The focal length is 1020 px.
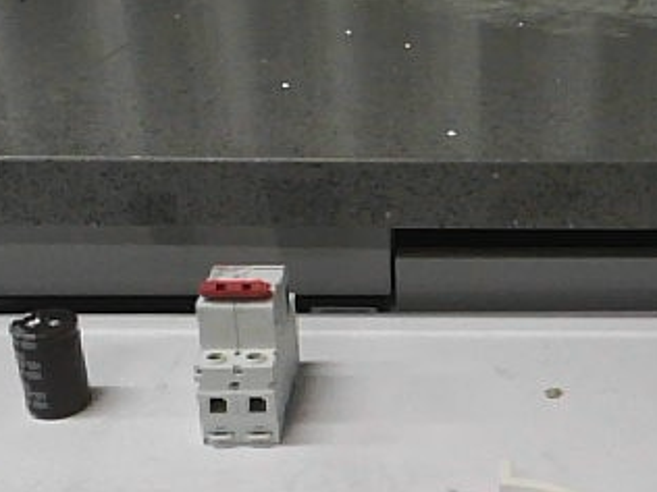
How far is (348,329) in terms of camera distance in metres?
0.575

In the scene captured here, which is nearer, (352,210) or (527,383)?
(527,383)

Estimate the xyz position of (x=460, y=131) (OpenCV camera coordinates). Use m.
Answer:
(0.075, -0.065, 0.579)

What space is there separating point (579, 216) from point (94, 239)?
10.64 inches

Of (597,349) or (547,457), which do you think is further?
(597,349)

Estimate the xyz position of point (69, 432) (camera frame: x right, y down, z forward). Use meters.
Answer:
(-0.120, 0.088, 0.491)

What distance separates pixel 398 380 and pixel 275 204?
4.55 inches

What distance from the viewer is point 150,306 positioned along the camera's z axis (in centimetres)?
60.3

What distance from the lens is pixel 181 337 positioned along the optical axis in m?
0.575

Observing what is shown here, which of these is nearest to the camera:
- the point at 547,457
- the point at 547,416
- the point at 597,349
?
the point at 547,457

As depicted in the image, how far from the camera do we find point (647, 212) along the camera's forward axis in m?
0.529

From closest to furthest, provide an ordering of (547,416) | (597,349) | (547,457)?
(547,457)
(547,416)
(597,349)

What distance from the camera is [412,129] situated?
1.924 feet

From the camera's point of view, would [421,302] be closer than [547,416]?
No

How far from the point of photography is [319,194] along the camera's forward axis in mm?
547

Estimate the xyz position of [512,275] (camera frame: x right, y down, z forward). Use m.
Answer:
(0.105, 0.016, 0.578)

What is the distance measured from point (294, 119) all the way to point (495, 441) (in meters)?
0.241

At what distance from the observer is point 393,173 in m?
0.537

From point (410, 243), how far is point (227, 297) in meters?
0.159

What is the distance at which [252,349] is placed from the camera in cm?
46.6

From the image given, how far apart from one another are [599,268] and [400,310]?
0.118 metres

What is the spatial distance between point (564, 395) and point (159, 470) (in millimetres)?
197

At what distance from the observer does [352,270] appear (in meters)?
0.589
